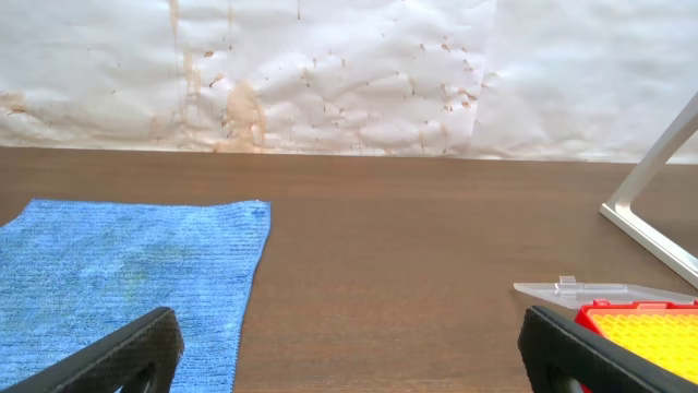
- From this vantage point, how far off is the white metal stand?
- The camera is 18.5 inches from the white metal stand.
